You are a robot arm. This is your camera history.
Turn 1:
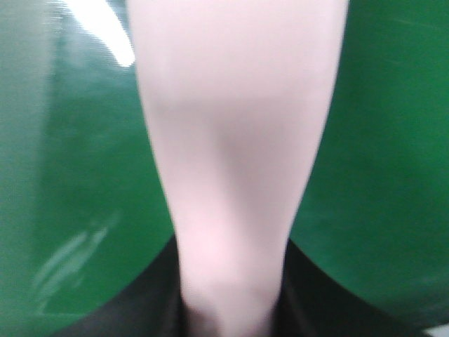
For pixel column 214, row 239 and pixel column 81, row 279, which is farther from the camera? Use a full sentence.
Depth comparison of pixel column 214, row 239 and pixel column 81, row 279: the farther is pixel column 81, row 279.

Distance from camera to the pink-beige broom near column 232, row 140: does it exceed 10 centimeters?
No.

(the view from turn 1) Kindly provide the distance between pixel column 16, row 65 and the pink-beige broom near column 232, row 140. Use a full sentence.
Going straight from pixel column 16, row 65 to the pink-beige broom near column 232, row 140 covers 18.7 centimeters.

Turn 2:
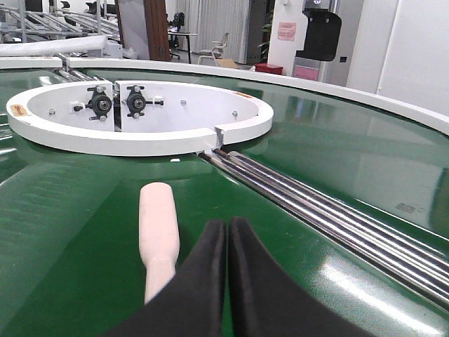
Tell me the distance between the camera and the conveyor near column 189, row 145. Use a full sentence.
The scene depth at the conveyor near column 189, row 145 is 66.7 centimeters.

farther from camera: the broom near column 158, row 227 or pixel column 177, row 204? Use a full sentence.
Between pixel column 177, row 204 and the broom near column 158, row 227, the one that lies farther from the camera is pixel column 177, row 204.

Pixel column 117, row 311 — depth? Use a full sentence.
The estimated depth of pixel column 117, row 311 from the camera is 31.6 centimeters.

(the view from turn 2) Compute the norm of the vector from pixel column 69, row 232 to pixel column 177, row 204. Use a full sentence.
Taking depth into account, pixel column 69, row 232 and pixel column 177, row 204 are 14.6 centimeters apart.

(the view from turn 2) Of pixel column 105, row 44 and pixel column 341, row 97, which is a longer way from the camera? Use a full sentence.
Out of pixel column 105, row 44 and pixel column 341, row 97, the one further from the camera is pixel column 105, row 44.

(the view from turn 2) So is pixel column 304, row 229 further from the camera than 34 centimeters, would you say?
Yes.

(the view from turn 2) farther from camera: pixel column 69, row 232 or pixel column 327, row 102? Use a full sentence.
Of pixel column 69, row 232 and pixel column 327, row 102, the camera is farther from pixel column 327, row 102.

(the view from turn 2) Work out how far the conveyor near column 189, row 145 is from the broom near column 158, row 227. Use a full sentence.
The conveyor near column 189, row 145 and the broom near column 158, row 227 are 33.6 centimeters apart.

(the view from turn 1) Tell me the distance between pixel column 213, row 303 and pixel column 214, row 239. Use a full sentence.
Pixel column 213, row 303 and pixel column 214, row 239 sit about 1.7 centimeters from each other.

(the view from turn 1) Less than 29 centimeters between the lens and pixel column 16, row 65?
Yes.

